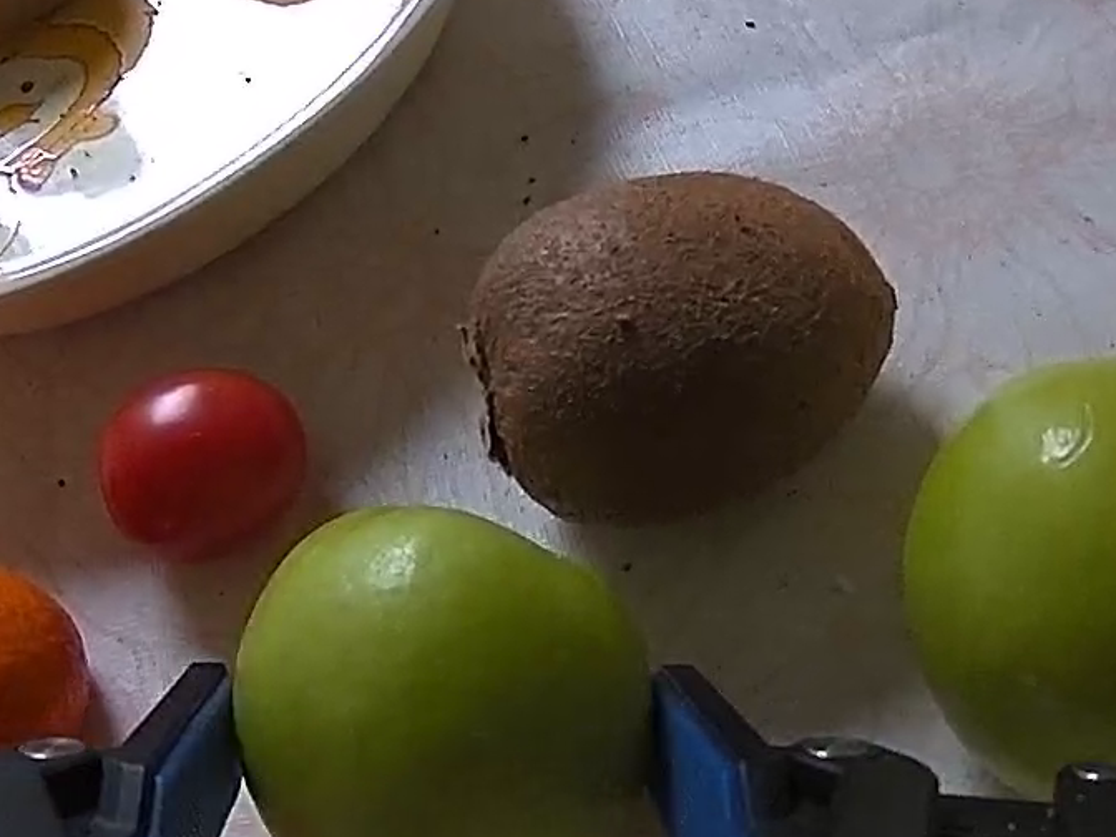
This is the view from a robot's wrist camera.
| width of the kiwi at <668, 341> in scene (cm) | 6 |
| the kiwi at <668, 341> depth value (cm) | 16 |
